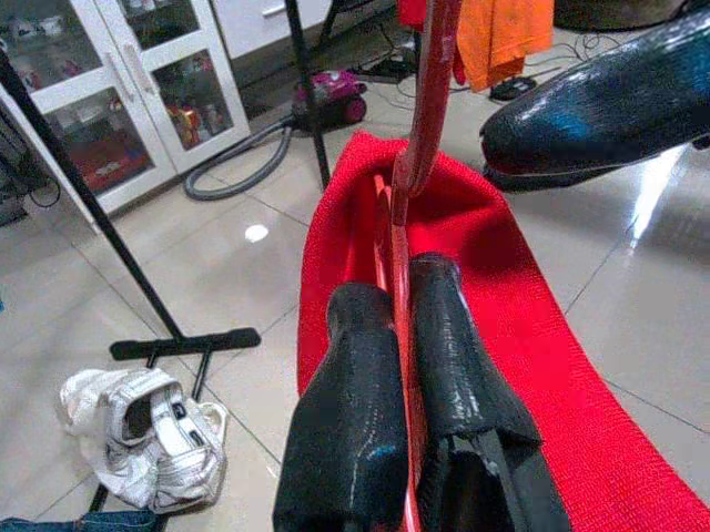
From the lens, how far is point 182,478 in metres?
0.779

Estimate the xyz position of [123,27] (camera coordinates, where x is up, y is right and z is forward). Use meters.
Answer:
(0.711, -0.690, 1.331)

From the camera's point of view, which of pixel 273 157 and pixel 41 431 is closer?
pixel 41 431

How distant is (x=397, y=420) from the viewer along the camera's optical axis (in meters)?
0.062

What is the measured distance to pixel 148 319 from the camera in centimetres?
119.7

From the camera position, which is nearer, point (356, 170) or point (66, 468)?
point (356, 170)

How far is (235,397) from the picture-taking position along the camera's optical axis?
994mm

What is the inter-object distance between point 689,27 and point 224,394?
1.029 metres

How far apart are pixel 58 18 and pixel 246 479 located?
1.325 m

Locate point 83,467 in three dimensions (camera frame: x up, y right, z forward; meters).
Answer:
(-0.410, -0.560, 0.925)

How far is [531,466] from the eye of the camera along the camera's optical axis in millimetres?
62

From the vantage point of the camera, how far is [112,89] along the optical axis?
1.387 m

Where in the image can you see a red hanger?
[427,101]

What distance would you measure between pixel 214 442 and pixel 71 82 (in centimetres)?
111.0

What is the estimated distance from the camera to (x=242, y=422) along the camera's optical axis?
0.949 metres

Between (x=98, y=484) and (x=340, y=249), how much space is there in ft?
3.292

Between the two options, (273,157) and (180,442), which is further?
(273,157)

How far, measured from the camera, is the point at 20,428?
1.010 meters
